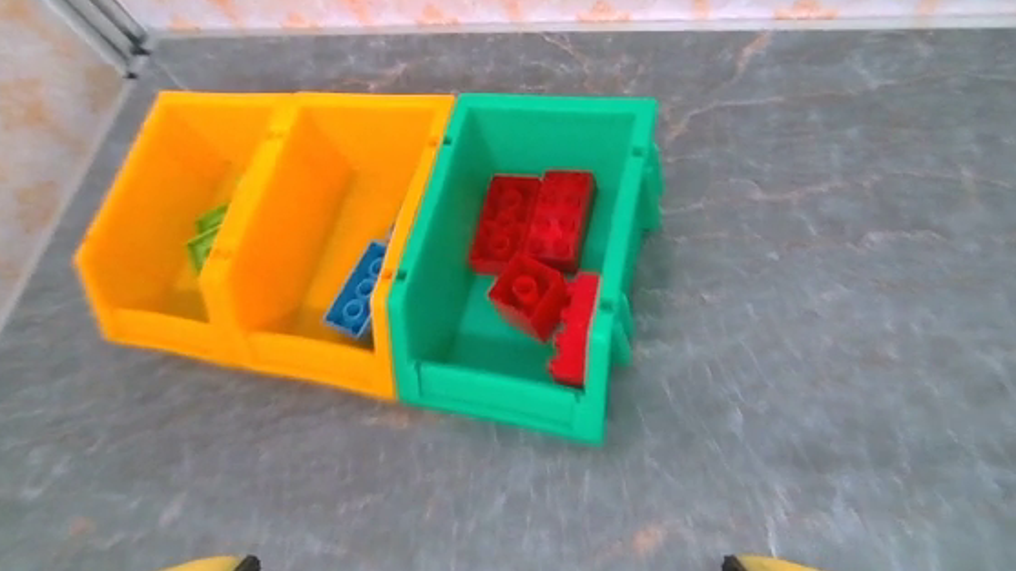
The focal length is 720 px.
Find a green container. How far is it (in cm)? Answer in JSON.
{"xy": [449, 321], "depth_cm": 43.6}
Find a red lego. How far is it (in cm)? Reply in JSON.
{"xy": [509, 199], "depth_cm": 45.6}
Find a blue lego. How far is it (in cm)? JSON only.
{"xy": [347, 316], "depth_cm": 45.4}
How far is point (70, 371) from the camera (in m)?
0.546
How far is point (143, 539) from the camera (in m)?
0.464
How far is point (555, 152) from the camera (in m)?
0.436
